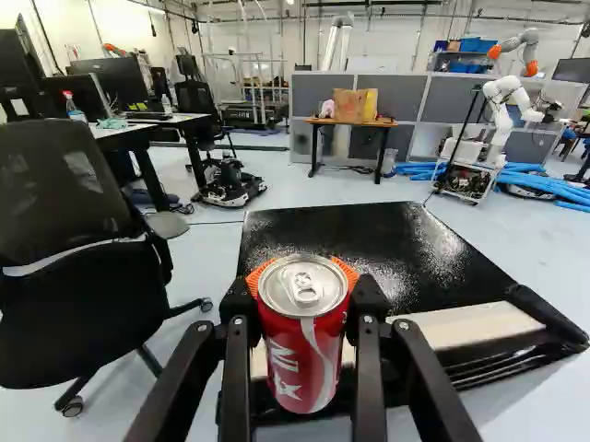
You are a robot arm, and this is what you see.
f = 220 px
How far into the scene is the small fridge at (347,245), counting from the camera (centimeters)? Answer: 44.0 cm
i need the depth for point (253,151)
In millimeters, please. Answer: 4096 mm
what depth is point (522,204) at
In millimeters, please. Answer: 2405 mm
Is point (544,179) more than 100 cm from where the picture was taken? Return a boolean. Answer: true
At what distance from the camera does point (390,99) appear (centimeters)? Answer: 272.1 cm
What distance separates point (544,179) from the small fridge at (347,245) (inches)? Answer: 137.0 in
